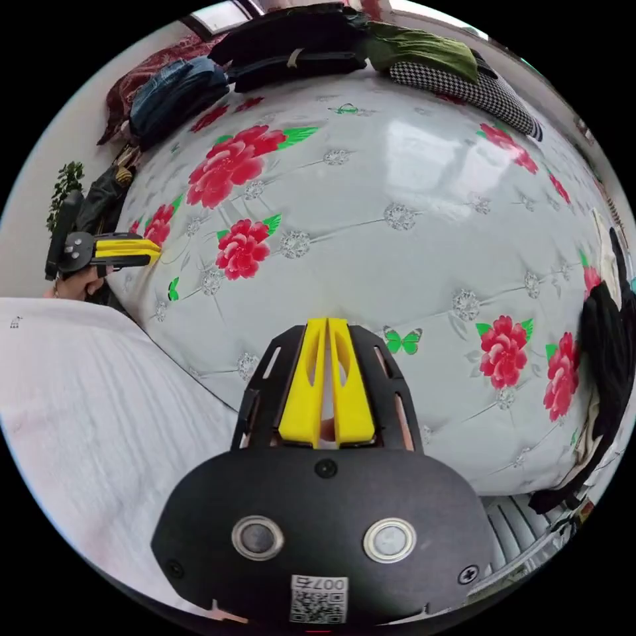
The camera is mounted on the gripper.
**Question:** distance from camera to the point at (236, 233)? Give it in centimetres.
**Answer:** 22.7 cm.

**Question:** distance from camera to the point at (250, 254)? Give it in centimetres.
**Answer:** 22.0 cm.

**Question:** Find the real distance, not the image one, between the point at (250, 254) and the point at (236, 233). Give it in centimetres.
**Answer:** 4.5 cm.

